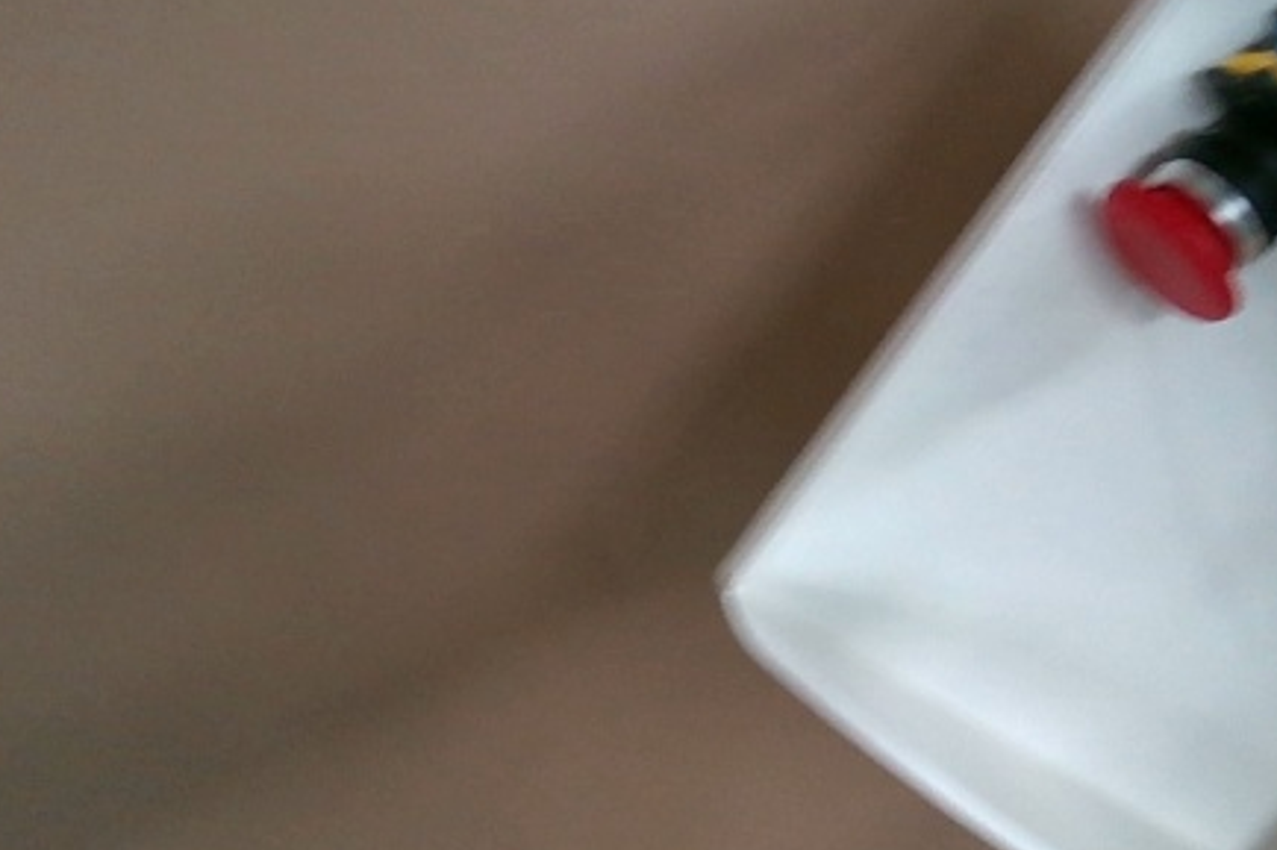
Any idea how wide the red-capped button is? Answer in a sentence. Answer: It measures about 3.6 centimeters.
